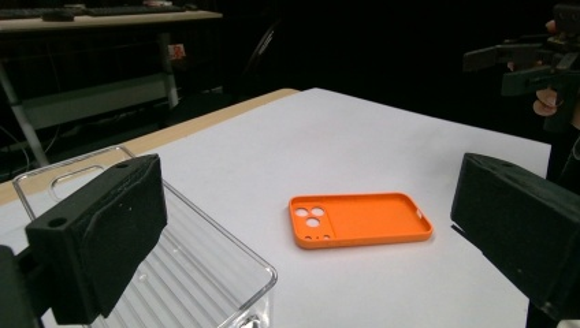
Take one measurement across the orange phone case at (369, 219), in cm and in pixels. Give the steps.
True span ≈ 15.5 cm
Opposite edges: (292, 222), (426, 217)
Span in the image = √((426 - 292)² + (222 - 217)²) = 134 px
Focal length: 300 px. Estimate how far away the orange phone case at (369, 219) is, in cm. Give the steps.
Depth = focal length · true span / span in the image = 300 · 15.5 / 134 = 34.7 cm
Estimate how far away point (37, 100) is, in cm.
134.3
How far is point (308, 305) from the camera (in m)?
0.25
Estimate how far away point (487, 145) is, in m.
0.52
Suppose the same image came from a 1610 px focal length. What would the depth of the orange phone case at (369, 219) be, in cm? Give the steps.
Depth = focal length · true span / span in the image = 1610 · 15.5 / 134 = 186.2 cm
